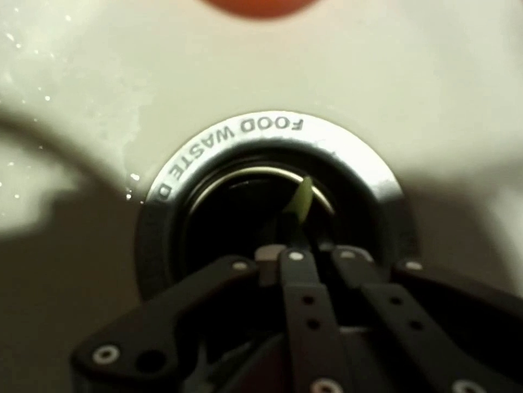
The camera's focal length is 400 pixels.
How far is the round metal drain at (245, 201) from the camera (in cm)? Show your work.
Real span ≈ 10.4 cm
Opposite edges: (141, 212), (398, 185)
Span in the image = √((398 - 141)² + (212 - 185)²) = 258 px
Distance from the camera = focal length · real span / span in the image = 400 · 10.4 / 258 = 16.1 cm
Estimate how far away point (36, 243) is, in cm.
14.9
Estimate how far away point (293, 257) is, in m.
0.126
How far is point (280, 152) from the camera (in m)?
0.164
